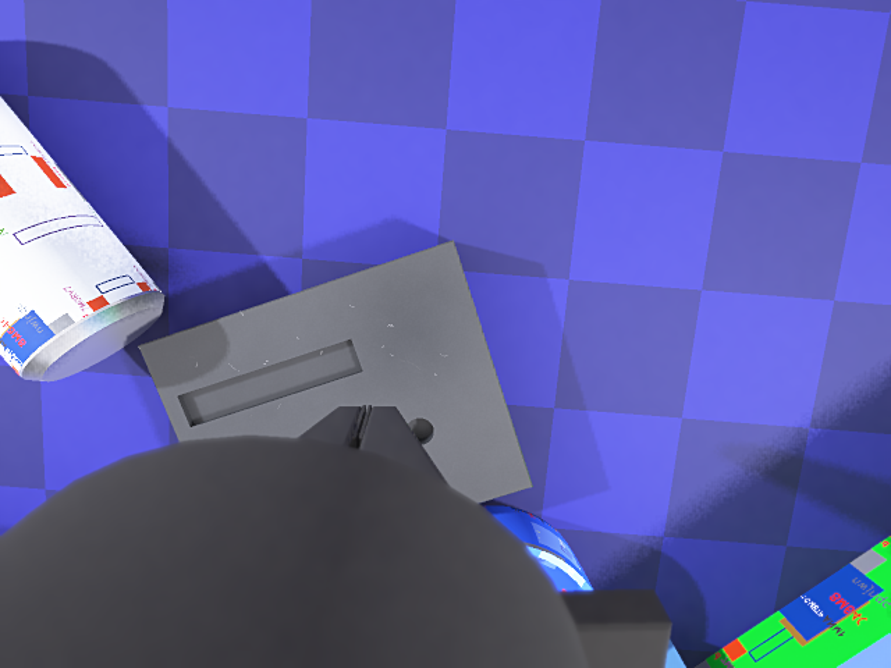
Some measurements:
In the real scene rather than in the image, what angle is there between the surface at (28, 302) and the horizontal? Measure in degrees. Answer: 13
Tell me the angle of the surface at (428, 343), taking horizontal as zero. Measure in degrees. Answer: 0
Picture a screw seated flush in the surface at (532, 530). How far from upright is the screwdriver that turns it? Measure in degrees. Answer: 86
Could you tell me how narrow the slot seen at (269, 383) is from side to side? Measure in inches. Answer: 0.5
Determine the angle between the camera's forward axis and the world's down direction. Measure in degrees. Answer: 9
